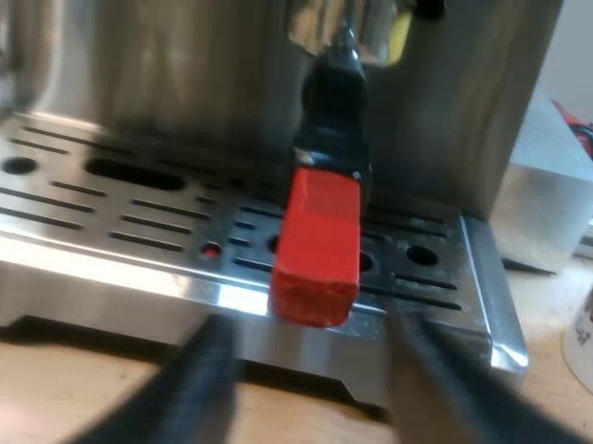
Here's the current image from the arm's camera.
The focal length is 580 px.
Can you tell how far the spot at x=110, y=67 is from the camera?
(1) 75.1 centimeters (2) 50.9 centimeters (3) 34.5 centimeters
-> (3)
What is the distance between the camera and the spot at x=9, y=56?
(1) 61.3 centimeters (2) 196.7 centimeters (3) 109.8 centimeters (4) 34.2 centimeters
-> (4)
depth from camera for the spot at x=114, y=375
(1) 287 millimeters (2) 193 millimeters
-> (1)
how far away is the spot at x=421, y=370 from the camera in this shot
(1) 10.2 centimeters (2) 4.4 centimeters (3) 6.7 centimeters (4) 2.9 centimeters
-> (1)
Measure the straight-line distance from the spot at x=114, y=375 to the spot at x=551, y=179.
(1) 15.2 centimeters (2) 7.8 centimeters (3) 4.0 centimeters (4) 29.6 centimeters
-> (4)
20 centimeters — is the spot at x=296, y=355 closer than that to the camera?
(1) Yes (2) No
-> (2)
